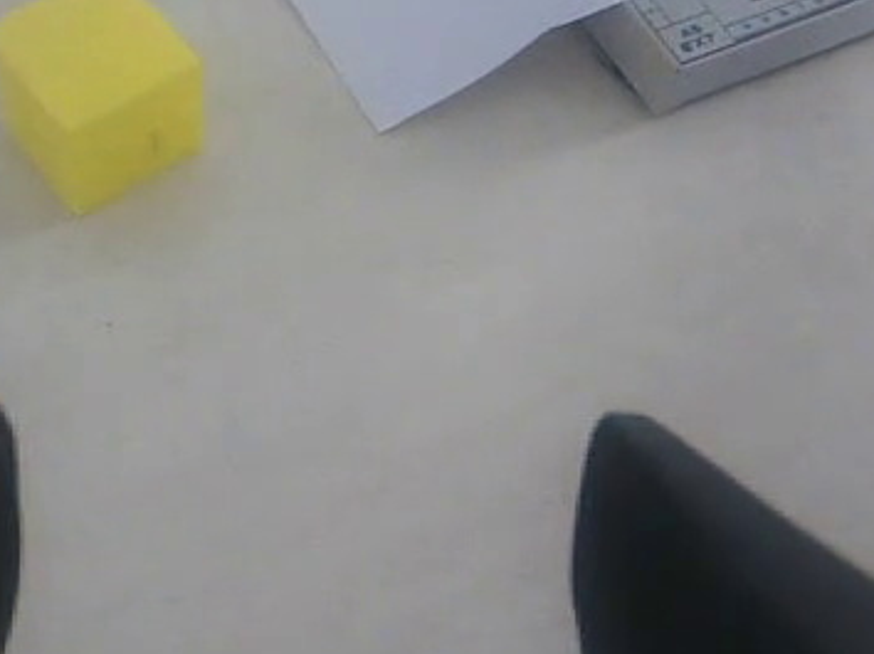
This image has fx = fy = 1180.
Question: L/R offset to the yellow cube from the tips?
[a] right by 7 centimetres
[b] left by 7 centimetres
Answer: [b] left by 7 centimetres

